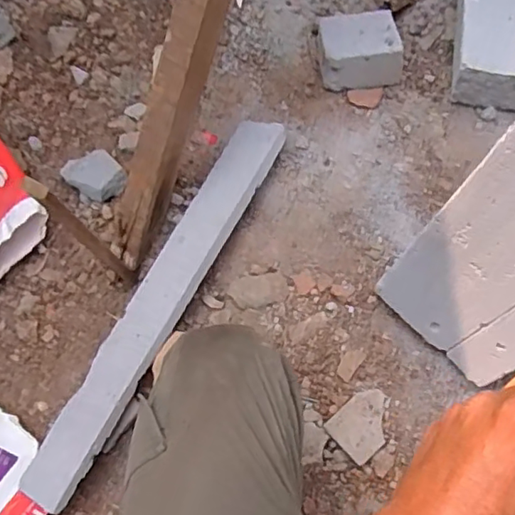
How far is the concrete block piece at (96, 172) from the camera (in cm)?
82.2
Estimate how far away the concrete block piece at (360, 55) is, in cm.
83.1
